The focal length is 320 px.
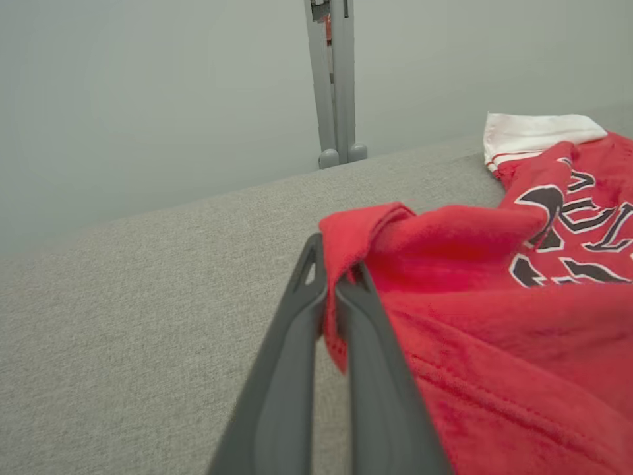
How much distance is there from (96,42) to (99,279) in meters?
0.378

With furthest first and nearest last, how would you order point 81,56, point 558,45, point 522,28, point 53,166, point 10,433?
point 558,45, point 522,28, point 53,166, point 81,56, point 10,433

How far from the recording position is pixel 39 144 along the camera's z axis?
48.7cm

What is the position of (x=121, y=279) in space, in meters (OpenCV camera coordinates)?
(-0.153, 0.033, 0.253)

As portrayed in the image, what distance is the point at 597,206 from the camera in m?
0.239

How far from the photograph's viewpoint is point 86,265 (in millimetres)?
272

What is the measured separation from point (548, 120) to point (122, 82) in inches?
22.16

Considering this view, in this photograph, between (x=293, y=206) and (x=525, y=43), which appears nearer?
(x=293, y=206)

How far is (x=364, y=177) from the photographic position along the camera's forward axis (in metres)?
0.335

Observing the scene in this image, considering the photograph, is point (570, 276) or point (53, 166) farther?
point (53, 166)

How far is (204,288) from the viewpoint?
23.5 centimetres

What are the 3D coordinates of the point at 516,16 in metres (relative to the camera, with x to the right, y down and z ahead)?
(0.391, -0.431, 0.589)

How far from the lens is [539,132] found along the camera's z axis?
0.306 metres

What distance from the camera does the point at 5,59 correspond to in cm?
40.9

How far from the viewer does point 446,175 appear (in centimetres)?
31.3

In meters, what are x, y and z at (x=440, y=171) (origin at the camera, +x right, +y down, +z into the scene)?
(0.126, -0.068, 0.321)

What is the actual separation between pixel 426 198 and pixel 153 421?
255mm

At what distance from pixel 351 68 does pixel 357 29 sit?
63mm

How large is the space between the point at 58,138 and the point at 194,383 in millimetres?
515

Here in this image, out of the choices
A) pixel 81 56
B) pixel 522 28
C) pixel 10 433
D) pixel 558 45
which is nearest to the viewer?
pixel 10 433

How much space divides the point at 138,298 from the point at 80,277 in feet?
0.229

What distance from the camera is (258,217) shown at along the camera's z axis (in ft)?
0.968

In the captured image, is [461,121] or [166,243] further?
[461,121]
